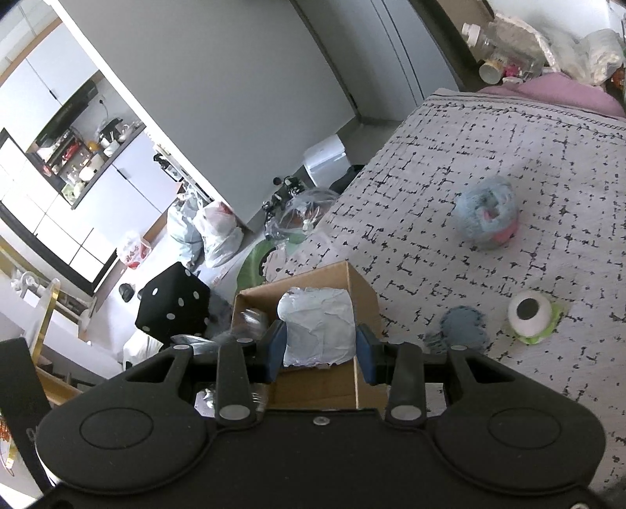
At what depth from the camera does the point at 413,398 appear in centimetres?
6.1

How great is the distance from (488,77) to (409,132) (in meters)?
0.345

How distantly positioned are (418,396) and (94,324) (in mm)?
2767

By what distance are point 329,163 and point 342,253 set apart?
921 millimetres

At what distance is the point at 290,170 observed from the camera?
4.653 ft

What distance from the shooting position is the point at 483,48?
0.502 metres

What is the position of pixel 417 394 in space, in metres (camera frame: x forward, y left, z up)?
(0.063, -0.023, -0.033)

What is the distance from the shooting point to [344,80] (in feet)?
4.502

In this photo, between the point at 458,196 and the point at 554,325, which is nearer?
the point at 554,325

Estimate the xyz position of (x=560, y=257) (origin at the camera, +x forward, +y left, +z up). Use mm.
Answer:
(250, -272, 2)

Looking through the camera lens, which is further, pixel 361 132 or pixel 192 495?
pixel 361 132

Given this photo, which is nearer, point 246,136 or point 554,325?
point 554,325

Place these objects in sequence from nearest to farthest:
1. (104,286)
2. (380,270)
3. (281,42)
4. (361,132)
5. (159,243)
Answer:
(380,270) < (281,42) < (361,132) < (159,243) < (104,286)

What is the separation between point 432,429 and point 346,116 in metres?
1.679

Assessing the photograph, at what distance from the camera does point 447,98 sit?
526 mm

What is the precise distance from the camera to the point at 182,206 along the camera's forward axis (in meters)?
1.369

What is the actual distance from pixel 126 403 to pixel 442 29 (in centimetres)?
81.7

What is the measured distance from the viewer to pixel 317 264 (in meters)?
0.438

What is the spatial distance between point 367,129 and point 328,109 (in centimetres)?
25.3

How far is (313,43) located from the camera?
1206 millimetres

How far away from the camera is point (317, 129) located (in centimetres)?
142.7

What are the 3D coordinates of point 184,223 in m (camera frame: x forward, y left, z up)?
(1.377, 0.705, 0.180)

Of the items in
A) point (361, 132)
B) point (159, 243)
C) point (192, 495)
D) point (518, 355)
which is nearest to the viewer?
point (192, 495)
